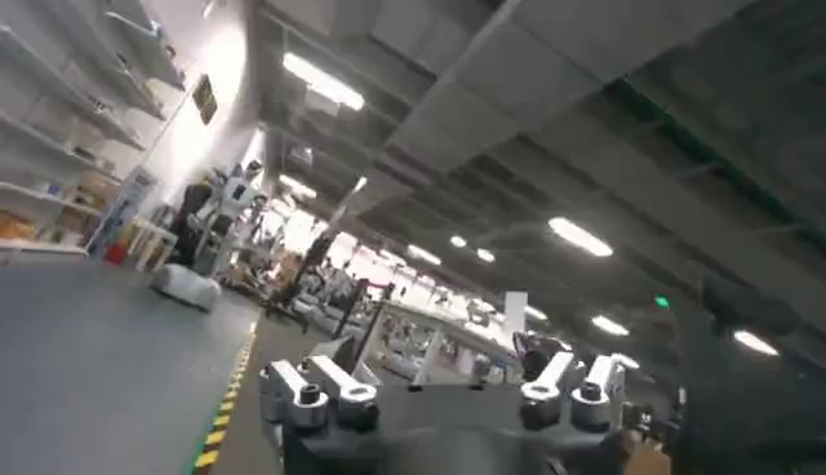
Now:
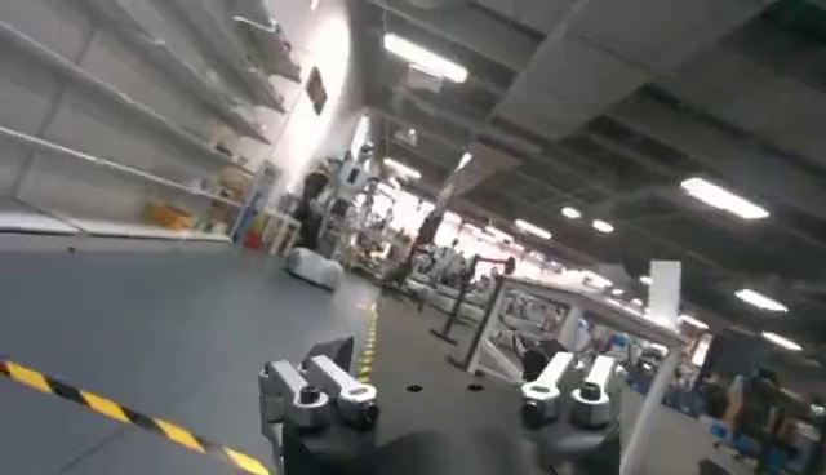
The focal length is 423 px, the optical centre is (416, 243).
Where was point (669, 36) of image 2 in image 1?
[537, 95]
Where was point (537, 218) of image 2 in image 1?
[428, 245]
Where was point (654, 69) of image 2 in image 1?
[526, 121]
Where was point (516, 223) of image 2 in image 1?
[409, 248]
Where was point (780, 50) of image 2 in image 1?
[618, 120]
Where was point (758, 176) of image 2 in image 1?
[606, 220]
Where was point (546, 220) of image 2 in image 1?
[436, 246]
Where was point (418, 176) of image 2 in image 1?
[314, 195]
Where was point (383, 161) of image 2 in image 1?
[279, 177]
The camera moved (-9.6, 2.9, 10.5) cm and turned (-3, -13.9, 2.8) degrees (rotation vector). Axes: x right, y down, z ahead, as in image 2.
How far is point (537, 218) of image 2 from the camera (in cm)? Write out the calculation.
Same point in image 1: (428, 245)
Lens distortion: small
Corrected for the turn = (428, 245) rotated by (3, 13.9, -2.8) degrees = (533, 219)
Disparity in x = 533 - 537 = -4 px, too small to triangulate
Depth by eye: about 854.1 cm
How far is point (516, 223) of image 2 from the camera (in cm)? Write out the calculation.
Same point in image 1: (409, 248)
Lens distortion: small
Corrected for the turn = (409, 248) rotated by (3, 13.9, -2.8) degrees = (513, 223)
Disparity in x = 513 - 516 = -3 px, too small to triangulate
Depth by eye: about 848.4 cm
